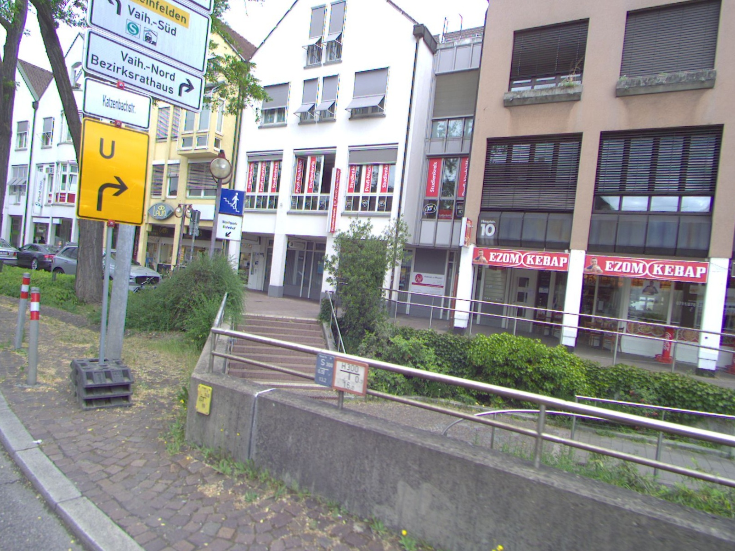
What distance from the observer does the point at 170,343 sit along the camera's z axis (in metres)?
7.03

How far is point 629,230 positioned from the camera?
13102 millimetres

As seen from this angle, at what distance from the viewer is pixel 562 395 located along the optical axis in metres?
10.9

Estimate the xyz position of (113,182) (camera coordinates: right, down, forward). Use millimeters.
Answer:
(-2443, -855, 4296)

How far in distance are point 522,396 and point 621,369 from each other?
2.32 m

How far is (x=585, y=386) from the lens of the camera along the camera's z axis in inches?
432

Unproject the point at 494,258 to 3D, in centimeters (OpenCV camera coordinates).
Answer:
(406, -51, 1475)

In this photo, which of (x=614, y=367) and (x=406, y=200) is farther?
(x=406, y=200)

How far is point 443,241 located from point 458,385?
27.1 ft

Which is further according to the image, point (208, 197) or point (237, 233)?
point (208, 197)

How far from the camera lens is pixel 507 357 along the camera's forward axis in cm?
1153

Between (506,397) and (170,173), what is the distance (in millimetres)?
22845

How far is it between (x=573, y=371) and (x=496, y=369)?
1775 mm

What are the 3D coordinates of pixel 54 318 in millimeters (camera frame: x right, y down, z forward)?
(-5810, 777, 8201)

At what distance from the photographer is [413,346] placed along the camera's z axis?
12397 millimetres

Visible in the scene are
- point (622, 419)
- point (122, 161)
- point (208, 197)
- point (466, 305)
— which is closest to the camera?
point (122, 161)

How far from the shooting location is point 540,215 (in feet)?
46.9

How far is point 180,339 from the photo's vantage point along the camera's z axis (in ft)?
23.7

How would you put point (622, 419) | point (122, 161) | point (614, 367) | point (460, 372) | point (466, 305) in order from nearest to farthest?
point (122, 161) → point (622, 419) → point (614, 367) → point (460, 372) → point (466, 305)

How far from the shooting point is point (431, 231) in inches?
783

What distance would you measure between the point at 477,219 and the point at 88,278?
1135cm

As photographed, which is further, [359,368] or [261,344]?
[261,344]

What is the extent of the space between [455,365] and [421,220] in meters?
8.75
